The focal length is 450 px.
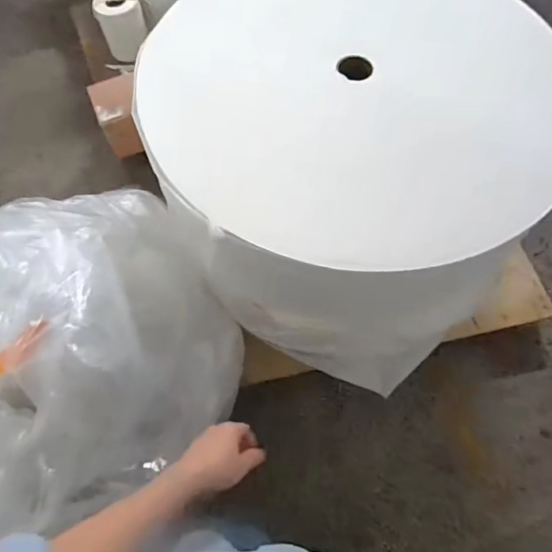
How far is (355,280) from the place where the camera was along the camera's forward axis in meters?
1.431

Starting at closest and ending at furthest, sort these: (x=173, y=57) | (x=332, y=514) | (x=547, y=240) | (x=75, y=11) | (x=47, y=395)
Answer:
(x=47, y=395)
(x=173, y=57)
(x=332, y=514)
(x=547, y=240)
(x=75, y=11)

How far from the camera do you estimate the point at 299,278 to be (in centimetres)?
144.6

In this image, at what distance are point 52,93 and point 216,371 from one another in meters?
1.528

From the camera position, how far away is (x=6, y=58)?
1856mm

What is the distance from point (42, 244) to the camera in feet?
2.973

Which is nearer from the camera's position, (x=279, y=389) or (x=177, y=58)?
(x=177, y=58)

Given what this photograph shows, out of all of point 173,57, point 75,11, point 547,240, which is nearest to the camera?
point 173,57

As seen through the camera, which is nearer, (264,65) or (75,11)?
(264,65)

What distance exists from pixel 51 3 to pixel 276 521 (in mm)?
2134

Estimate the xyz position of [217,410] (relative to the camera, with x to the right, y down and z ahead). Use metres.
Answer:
(-0.127, 0.284, 1.018)

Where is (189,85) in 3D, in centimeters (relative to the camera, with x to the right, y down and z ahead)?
(-18.7, -41.2, 93.1)

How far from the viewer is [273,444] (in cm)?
139.6

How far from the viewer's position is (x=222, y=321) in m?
0.922

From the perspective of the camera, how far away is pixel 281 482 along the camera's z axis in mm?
1377

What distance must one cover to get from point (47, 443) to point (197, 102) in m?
0.696

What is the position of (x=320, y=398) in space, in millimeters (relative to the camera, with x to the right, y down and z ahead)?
(132, 361, 1425)

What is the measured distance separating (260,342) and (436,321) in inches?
20.73

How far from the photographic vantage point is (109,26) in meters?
1.610

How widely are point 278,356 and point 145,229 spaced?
611mm

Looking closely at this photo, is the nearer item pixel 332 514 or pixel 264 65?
pixel 264 65

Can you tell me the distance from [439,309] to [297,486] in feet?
2.121

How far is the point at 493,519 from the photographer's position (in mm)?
1208
